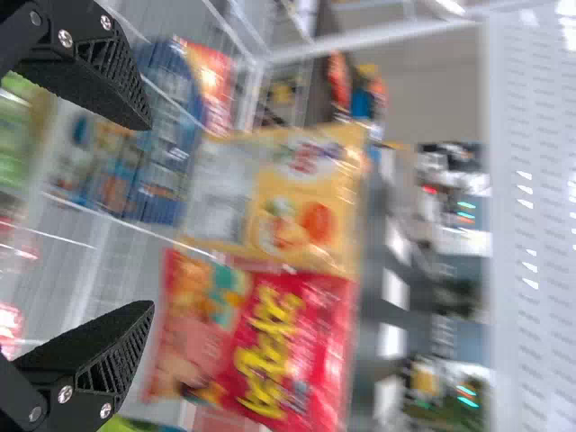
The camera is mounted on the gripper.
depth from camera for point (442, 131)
222.7 cm.
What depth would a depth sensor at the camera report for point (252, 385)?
35.3 cm.
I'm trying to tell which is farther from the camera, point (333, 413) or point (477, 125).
Point (477, 125).
